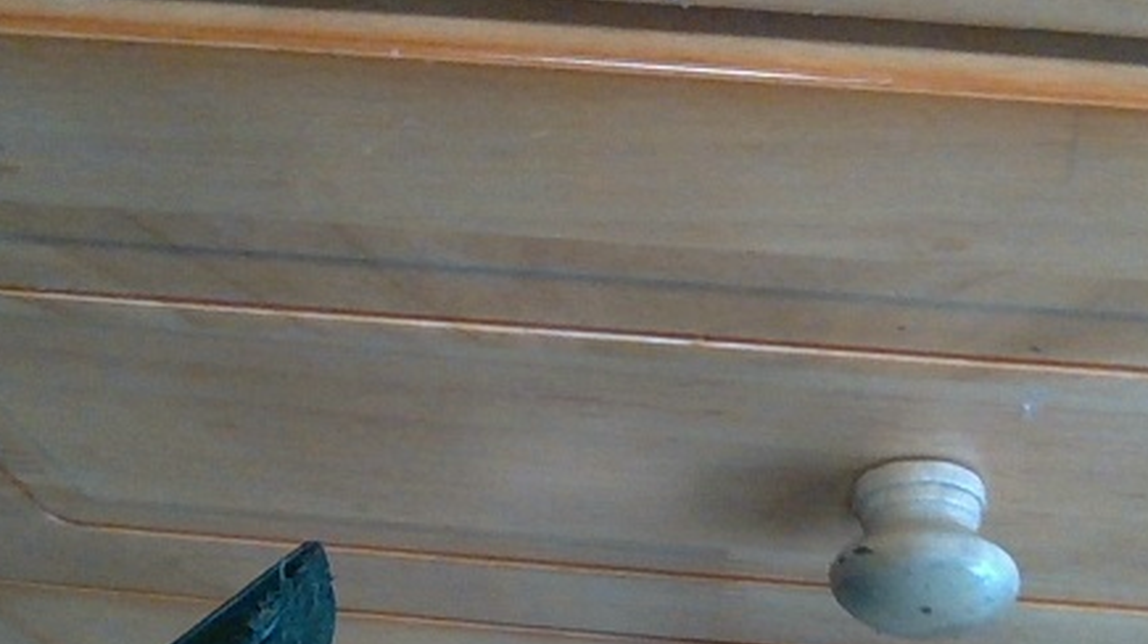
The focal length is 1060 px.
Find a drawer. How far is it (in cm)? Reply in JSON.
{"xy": [476, 405], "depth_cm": 14.0}
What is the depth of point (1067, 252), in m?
0.106
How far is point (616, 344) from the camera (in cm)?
12.6
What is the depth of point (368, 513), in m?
0.171
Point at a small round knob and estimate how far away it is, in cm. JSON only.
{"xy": [922, 550], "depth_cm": 13.1}
